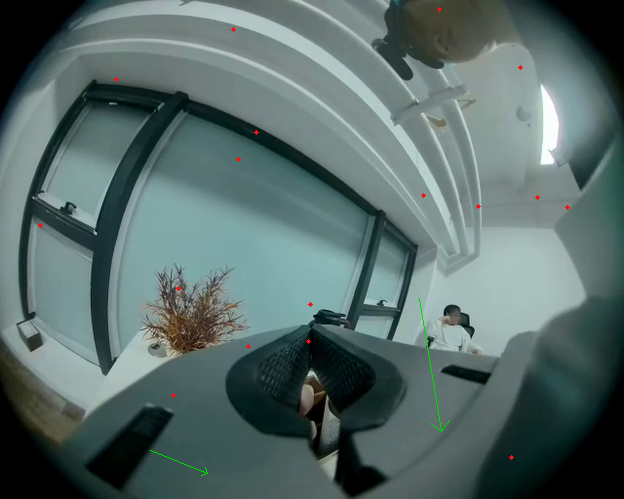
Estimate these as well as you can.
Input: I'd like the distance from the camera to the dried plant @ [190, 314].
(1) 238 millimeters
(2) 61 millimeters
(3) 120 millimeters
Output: 1
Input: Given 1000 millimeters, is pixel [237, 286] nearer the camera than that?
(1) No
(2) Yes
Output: 2
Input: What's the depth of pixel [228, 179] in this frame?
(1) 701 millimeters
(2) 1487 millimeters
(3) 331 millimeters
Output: 1
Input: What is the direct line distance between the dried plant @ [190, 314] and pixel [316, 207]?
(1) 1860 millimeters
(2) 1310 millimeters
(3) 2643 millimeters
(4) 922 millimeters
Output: 4
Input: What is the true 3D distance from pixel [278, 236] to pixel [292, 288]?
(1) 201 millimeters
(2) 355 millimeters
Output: 2
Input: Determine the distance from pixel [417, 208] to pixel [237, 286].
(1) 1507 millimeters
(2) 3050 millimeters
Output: 1
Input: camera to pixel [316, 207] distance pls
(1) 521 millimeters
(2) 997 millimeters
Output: 2
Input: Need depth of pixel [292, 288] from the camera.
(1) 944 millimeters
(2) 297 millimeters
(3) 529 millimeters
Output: 1
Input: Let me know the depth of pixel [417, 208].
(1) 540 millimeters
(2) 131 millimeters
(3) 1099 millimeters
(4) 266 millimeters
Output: 3
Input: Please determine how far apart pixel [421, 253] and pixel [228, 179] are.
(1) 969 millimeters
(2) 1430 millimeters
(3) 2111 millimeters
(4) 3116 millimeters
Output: 3
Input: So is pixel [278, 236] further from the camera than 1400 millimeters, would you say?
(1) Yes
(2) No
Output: 2
